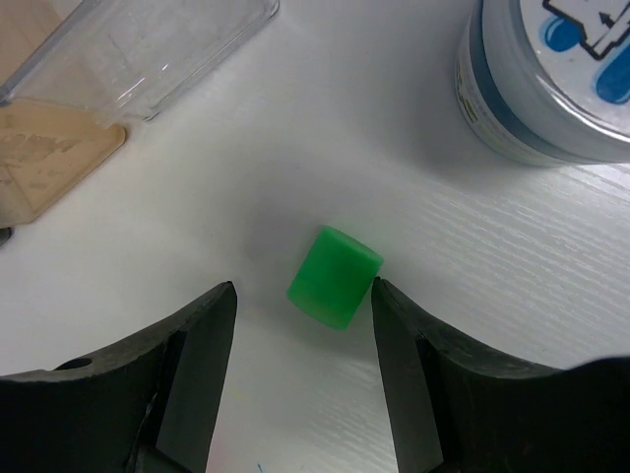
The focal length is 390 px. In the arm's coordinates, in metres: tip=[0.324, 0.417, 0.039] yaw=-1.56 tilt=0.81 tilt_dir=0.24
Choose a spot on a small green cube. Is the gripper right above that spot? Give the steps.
Small green cube: pixel (335, 276)
Spot straight below the gripper: (305, 288)
Gap right in the picture ~ 0.012 m
Gap up in the picture ~ 0.005 m
Picture right, in the arm's axes = (cos(yaw), sin(yaw)) = (cos(-1.56), sin(-1.56)) = (0.011, -1.000)
Picture up, in the arm's axes = (-sin(yaw), cos(yaw)) = (1.000, 0.011)
Move = gap right * picture right + gap up * picture up = 0.012 * (0.011, -1.000) + 0.005 * (1.000, 0.011) = (0.005, -0.012) m
Target = tip + move = (0.324, 0.417) + (0.005, -0.012) = (0.329, 0.405) m
Distance to move = sqrt(0.005**2 + (-0.012)**2) = 0.013 m
Lined up (within 0.02 m)? 0.013 < 0.02, so yes
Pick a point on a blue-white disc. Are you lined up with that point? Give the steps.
Blue-white disc: pixel (554, 77)
Spot straight below the gripper: (305, 288)
Gap right in the picture ~ 0.065 m
Gap up in the picture ~ 0.054 m
Picture right, in the arm's axes = (cos(yaw), sin(yaw)) = (cos(-1.56), sin(-1.56)) = (0.011, -1.000)
Picture up, in the arm's axes = (-sin(yaw), cos(yaw)) = (1.000, 0.011)
Move = gap right * picture right + gap up * picture up = 0.065 * (0.011, -1.000) + 0.054 * (1.000, 0.011) = (0.055, -0.064) m
Target = tip + move = (0.324, 0.417) + (0.055, -0.064) = (0.379, 0.353) m
Distance to move = sqrt(0.055**2 + (-0.064)**2) = 0.084 m
Lined up (within 0.02 m)? 0.084 >= 0.02, so no
